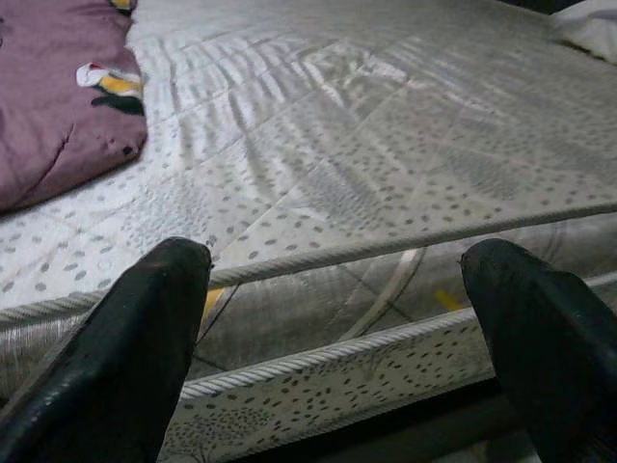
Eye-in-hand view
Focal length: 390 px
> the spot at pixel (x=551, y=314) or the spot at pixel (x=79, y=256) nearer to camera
spot at pixel (x=551, y=314)
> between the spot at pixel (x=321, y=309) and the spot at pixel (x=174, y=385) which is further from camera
spot at pixel (x=321, y=309)
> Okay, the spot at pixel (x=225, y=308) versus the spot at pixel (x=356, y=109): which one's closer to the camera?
spot at pixel (x=225, y=308)
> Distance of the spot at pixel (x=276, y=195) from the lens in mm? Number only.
342
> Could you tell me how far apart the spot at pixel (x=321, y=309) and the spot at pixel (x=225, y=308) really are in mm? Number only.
68
